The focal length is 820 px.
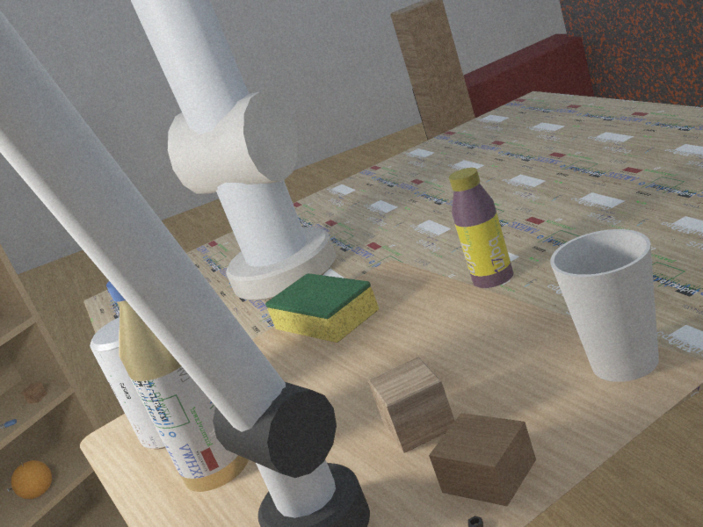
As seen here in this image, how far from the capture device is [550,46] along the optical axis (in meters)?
2.79

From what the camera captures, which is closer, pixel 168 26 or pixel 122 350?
pixel 122 350

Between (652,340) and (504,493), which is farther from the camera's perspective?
(652,340)

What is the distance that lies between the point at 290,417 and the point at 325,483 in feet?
0.23

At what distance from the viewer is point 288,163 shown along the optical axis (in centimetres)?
101.8

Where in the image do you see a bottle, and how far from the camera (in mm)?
(174,405), 671 mm

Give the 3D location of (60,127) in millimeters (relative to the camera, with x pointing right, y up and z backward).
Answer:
(-154, 72, -433)

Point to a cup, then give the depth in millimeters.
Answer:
(611,300), 614 millimeters

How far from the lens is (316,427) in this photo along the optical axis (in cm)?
55.8

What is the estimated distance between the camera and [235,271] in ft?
3.48

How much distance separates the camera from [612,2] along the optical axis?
2.56m

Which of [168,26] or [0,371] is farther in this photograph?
[0,371]

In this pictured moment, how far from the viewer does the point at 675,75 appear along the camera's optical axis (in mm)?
2459

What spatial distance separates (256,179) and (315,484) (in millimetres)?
492

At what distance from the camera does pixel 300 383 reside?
2.688 ft

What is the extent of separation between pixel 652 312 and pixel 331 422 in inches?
10.47

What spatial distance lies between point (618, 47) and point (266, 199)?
1.97 m

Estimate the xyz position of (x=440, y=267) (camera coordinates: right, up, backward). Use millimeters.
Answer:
(104, -5, -956)

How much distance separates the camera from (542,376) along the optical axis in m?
0.70

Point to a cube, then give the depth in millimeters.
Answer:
(412, 404), 650 millimeters
